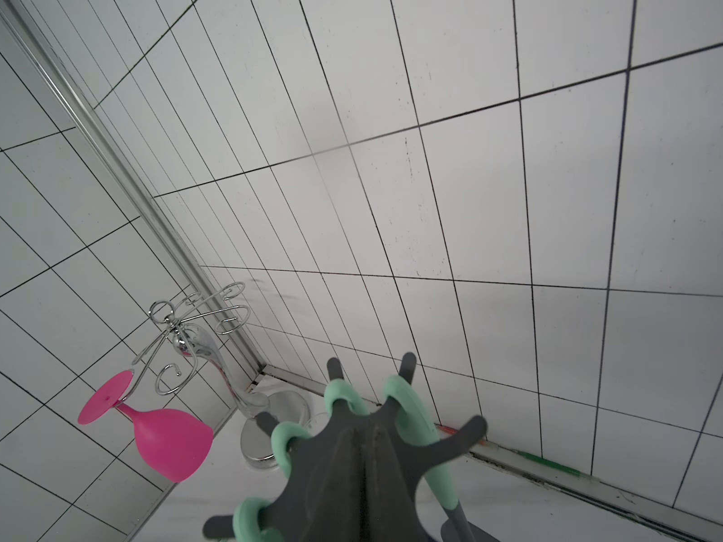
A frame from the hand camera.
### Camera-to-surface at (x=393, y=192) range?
about 31.8 centimetres

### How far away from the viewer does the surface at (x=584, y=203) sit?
about 23.4 centimetres

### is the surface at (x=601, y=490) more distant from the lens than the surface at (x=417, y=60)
yes

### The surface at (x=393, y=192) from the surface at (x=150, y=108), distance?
about 40.3 centimetres

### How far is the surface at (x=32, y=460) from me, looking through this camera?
about 51.1 centimetres

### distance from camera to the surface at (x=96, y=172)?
about 57.2 centimetres

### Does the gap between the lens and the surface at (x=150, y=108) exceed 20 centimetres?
yes

